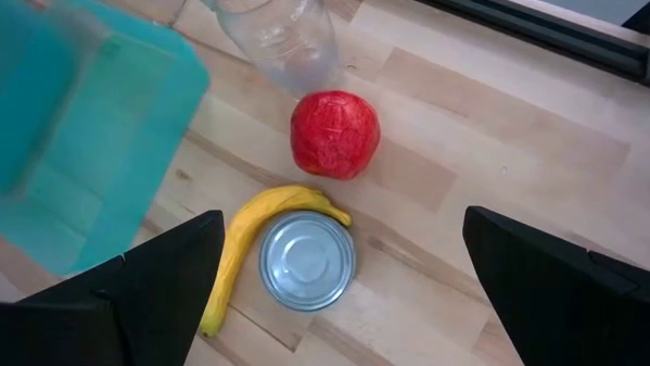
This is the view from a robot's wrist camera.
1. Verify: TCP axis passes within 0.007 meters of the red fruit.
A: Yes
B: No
B
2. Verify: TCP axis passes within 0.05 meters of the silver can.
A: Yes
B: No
B
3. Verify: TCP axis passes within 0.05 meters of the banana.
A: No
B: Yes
A
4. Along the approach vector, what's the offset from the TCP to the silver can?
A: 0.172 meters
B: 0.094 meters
A
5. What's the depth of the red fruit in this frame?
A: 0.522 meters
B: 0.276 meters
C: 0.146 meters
B
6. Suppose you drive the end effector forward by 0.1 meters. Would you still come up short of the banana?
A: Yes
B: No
A
